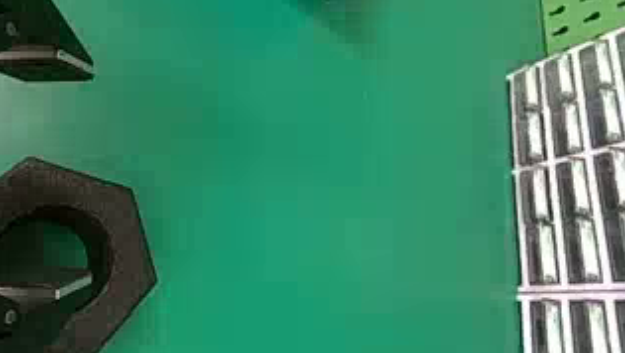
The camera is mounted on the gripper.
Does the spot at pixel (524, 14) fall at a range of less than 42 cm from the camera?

no

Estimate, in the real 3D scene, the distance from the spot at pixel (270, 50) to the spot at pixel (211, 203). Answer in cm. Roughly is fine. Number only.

15

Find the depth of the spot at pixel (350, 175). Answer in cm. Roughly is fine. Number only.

39

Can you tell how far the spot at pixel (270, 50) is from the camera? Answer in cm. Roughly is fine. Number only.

36

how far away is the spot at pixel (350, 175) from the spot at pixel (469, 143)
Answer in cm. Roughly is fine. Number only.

23

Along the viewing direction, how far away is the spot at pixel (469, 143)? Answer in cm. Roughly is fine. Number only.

55

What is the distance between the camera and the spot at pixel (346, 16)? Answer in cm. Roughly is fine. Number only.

44

